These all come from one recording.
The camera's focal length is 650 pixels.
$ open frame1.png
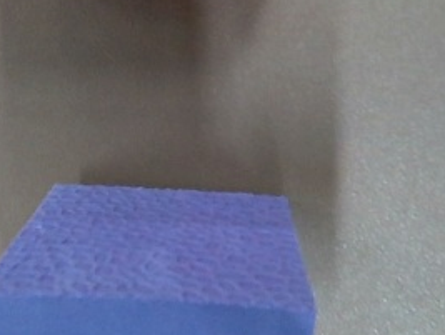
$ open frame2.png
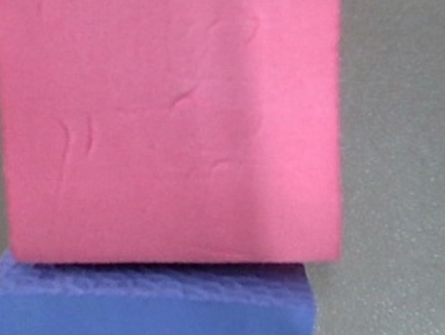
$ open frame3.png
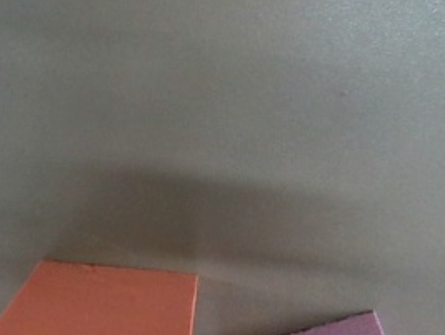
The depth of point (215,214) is 22.5 cm.
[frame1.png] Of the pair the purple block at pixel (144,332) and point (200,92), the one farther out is point (200,92).
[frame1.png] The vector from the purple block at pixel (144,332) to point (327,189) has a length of 7.6 cm.
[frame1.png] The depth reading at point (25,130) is 17.1 cm.
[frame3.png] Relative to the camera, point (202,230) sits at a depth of 22.7 cm.
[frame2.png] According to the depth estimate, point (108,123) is 10.8 cm from the camera.
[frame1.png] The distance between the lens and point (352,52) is 16.3 cm.
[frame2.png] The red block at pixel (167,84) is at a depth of 10.6 cm.
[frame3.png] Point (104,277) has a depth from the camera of 22.5 cm.
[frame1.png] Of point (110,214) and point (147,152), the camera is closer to point (110,214).
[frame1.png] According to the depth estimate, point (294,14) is 16.1 cm from the camera.
